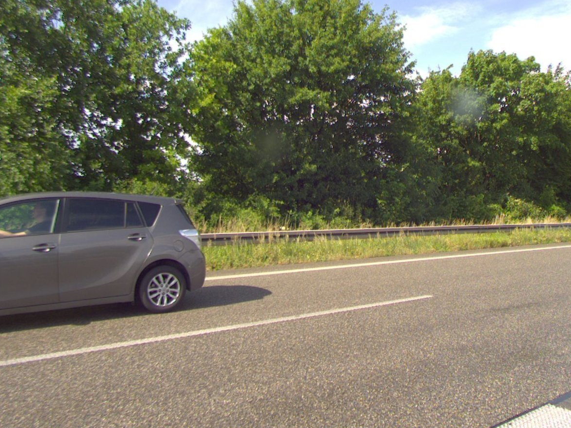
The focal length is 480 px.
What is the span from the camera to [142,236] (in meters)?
6.56

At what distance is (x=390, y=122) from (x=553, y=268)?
11439 millimetres

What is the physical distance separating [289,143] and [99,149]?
6.56m

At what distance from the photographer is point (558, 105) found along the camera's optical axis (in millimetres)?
22584

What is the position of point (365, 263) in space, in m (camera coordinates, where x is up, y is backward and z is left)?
(-1.18, -11.81, -1.98)

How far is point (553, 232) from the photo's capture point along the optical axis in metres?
19.7

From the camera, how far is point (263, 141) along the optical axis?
17.6 m

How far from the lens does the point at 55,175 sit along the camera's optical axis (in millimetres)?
12480

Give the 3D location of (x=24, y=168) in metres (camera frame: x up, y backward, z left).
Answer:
(1.06, -12.09, 6.28)

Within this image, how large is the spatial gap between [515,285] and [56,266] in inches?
289

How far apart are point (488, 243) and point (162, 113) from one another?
12.0m

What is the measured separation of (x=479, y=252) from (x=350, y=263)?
5.07 m

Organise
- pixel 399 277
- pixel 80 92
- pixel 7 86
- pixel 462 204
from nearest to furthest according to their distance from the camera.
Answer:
pixel 399 277 → pixel 7 86 → pixel 80 92 → pixel 462 204

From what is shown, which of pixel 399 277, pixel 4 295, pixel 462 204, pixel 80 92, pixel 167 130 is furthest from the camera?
pixel 462 204

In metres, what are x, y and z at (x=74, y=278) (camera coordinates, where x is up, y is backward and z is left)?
(-0.76, -6.10, 2.55)

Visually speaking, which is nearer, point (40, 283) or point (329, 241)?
point (40, 283)

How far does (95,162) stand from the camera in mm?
14223

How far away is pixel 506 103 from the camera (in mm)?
25445

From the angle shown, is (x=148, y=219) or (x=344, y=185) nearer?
(x=148, y=219)

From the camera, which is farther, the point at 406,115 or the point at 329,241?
the point at 406,115

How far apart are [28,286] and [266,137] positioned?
12719mm

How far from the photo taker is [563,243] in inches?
718

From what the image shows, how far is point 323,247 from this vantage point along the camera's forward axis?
1354 centimetres
